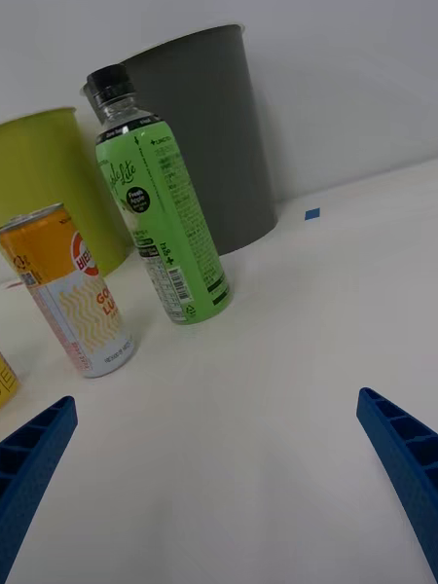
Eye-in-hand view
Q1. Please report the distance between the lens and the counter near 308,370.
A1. Somewhere near 235 mm.

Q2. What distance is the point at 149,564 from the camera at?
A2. Its depth is about 160 mm.

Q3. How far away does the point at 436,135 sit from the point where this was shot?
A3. The point at 436,135 sits about 530 mm away.

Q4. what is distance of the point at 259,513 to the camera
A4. About 164 mm.

